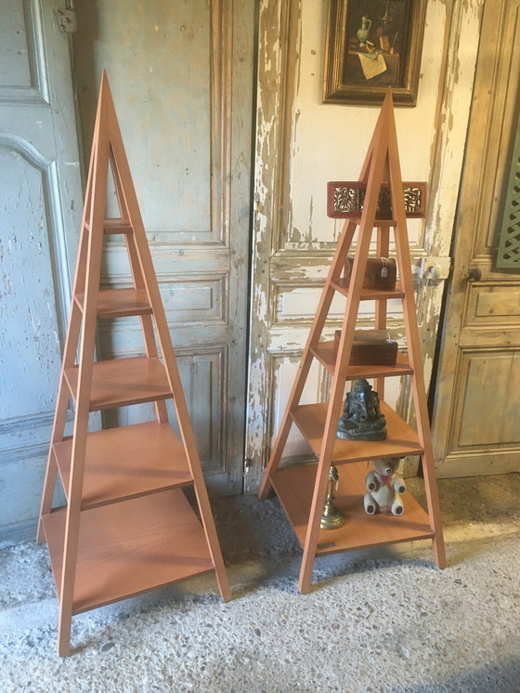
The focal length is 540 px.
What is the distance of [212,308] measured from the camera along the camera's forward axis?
2256 millimetres

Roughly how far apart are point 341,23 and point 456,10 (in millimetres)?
469

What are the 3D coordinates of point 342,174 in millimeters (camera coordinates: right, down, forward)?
(332, -695, 2174)

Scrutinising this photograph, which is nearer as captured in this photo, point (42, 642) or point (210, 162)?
point (42, 642)

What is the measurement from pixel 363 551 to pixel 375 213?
1.37m

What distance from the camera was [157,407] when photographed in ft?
6.71

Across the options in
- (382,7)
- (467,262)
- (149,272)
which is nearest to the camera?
(149,272)

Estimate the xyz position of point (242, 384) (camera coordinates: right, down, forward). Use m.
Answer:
(-0.08, 0.17, 2.38)

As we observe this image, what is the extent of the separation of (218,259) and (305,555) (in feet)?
3.87

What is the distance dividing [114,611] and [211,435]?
81 cm

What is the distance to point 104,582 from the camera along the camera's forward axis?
1771mm

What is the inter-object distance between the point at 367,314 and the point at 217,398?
760 mm

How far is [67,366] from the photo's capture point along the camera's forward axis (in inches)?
71.6

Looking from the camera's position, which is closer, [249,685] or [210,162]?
[249,685]

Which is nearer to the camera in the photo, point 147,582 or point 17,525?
point 147,582

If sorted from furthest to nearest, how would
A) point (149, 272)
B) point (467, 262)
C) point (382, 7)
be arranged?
point (467, 262), point (382, 7), point (149, 272)

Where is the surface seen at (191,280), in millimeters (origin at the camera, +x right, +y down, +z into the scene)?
(-277, -270, 2188)

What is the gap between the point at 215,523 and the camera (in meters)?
2.36

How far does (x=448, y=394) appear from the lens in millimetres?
2551

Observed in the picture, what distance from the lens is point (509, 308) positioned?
248 cm

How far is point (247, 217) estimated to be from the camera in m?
2.16

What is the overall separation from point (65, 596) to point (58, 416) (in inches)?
23.2

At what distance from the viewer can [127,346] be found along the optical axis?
2.21 metres
